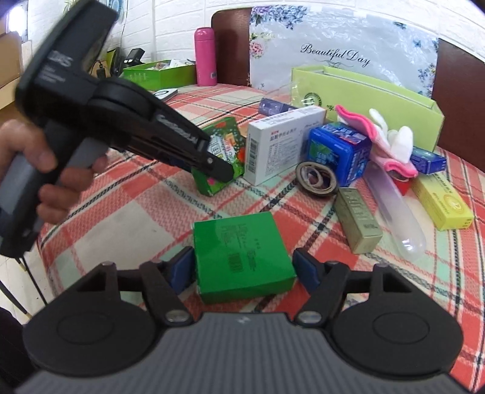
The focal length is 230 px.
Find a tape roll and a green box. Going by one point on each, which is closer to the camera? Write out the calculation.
Tape roll: pixel (317, 178), depth ≈ 21.8 cm
Green box: pixel (243, 260), depth ≈ 12.1 cm
Comparison: 12.1 < 21.8
Closer to the camera: green box
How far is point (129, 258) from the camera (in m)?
0.16
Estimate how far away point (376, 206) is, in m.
0.21
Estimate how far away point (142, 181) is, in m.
0.24
